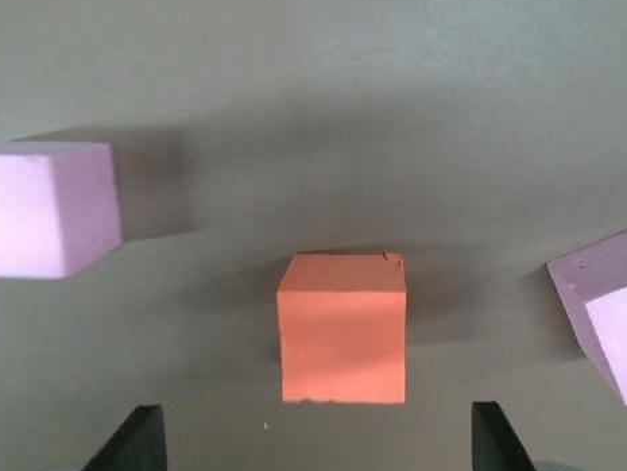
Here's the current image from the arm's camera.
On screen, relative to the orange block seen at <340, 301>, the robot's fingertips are lower.
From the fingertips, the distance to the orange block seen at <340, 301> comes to 86 mm.
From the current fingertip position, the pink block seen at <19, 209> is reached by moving 145 mm to the left, 55 mm up and 88 mm forward.
